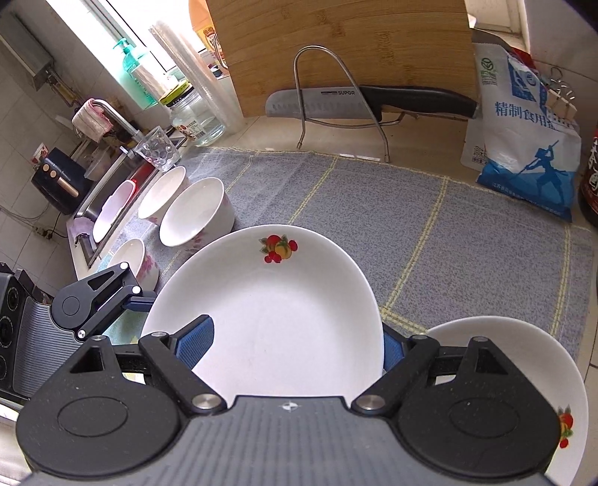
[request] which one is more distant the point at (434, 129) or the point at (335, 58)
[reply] The point at (434, 129).
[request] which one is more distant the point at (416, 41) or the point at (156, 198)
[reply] The point at (156, 198).
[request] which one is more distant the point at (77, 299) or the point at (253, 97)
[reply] The point at (253, 97).
